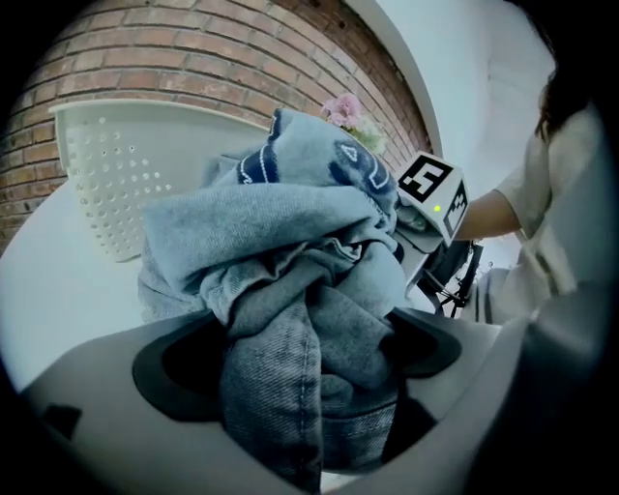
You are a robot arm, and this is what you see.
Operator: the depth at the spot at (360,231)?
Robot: 10 centimetres or so.
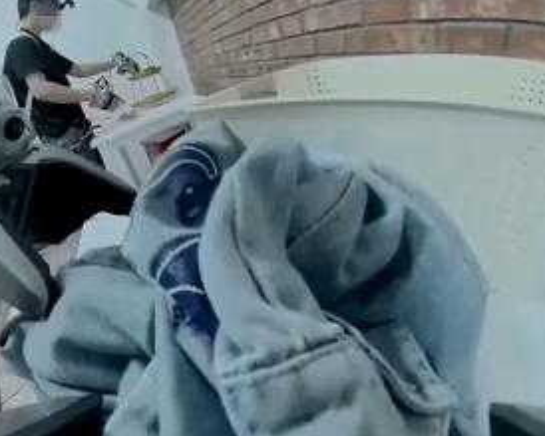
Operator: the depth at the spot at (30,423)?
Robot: 6 centimetres or so.
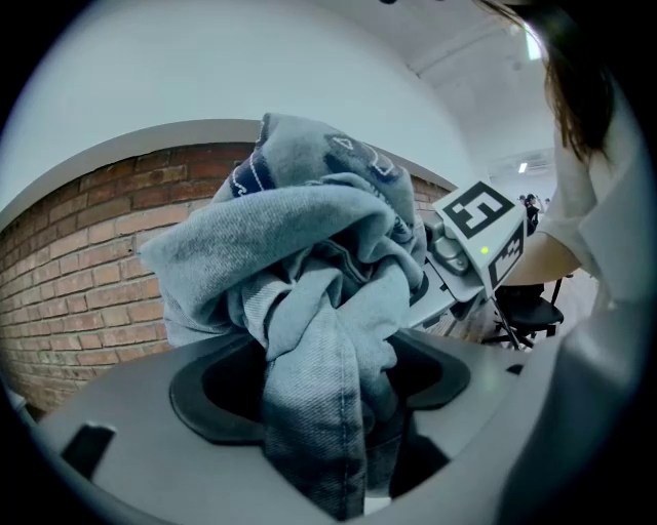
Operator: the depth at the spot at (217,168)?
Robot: 35 centimetres or so.
